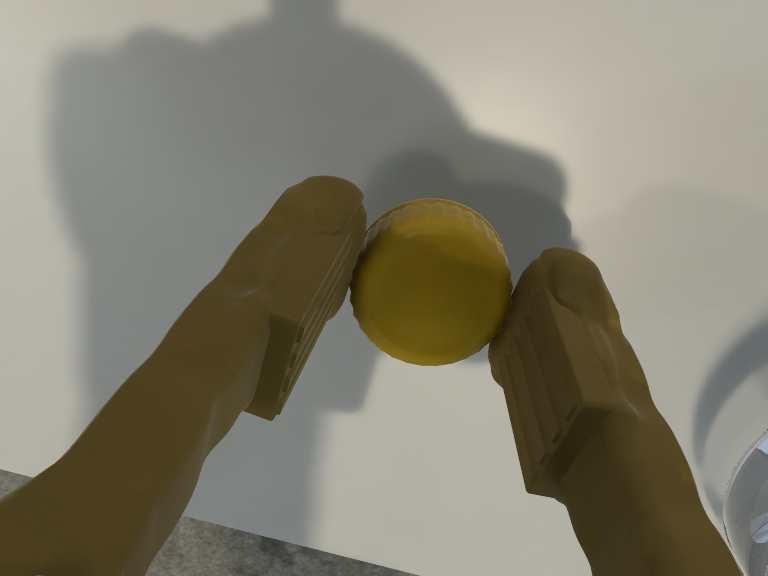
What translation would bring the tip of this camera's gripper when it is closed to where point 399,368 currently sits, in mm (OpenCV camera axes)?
(-6, 21, 30)

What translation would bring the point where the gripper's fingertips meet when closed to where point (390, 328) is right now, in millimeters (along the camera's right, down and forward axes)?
(-8, 9, -4)

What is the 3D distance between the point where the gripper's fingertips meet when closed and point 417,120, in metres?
0.03

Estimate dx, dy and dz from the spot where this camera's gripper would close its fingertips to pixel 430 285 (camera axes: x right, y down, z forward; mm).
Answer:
(-1, 1, -7)

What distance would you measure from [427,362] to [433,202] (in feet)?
0.10

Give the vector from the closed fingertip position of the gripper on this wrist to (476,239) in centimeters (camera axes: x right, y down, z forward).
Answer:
(0.7, -0.7, -1.1)

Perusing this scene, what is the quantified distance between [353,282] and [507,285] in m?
0.03

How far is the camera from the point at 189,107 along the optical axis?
14.5 cm

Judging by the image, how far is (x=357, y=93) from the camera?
14.2 centimetres

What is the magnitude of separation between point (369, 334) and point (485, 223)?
1.23 inches

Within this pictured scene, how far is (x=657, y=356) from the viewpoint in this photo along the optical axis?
0.16 meters

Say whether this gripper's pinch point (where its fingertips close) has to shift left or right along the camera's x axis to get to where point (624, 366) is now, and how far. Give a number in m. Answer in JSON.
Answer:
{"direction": "right", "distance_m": 0.030}

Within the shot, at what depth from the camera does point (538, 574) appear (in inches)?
7.39

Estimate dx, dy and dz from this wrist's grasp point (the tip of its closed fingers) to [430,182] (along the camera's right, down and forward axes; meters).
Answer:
(0.001, -0.021, 0.013)

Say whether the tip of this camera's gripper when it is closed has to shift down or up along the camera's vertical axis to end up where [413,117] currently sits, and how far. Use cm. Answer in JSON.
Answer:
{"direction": "up", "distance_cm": 3.4}

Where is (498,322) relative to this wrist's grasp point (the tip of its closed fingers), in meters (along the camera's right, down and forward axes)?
(0.012, 0.008, -0.005)

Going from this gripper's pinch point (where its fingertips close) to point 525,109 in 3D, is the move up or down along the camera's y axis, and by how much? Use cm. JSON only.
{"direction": "up", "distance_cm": 3.5}

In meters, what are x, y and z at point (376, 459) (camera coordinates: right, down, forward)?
(-0.002, 0.044, 0.176)

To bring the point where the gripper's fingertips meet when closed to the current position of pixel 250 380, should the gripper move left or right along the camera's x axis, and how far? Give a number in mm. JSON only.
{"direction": "left", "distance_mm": 29}

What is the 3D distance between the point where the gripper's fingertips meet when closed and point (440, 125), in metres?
0.03
